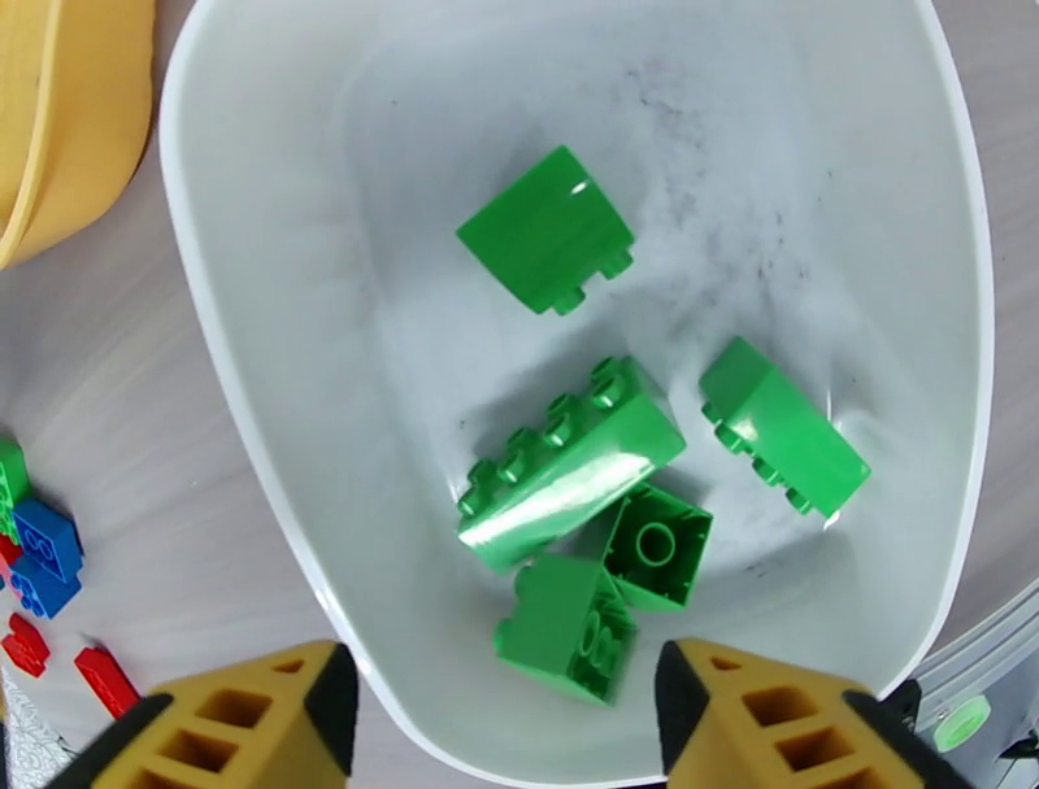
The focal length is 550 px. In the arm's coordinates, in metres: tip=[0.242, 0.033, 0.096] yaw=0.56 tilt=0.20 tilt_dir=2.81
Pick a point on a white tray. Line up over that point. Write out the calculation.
White tray: pixel (260, 389)
Spot straight below the gripper: (551, 520)
Error right in the picture ≈ -0.059 m
Error up in the picture ≈ 0.044 m
Picture right, in the arm's axes = (cos(yaw), sin(yaw)) = (cos(0.56), sin(0.56)) = (0.847, 0.531)
Picture up, in the arm's axes = (-sin(yaw), cos(yaw)) = (-0.531, 0.847)
Move = error right * picture right + error up * picture up = -0.059 * (0.847, 0.531) + 0.044 * (-0.531, 0.847) = (-0.073, 0.006) m
New position = tip + move = (0.242, 0.033) + (-0.073, 0.006) = (0.169, 0.039) m
Distance to move = sqrt((-0.073)^2 + 0.006^2) = 0.073 m
Lined up to begin with (within 0.02 m)? 0.073 >= 0.02, so no
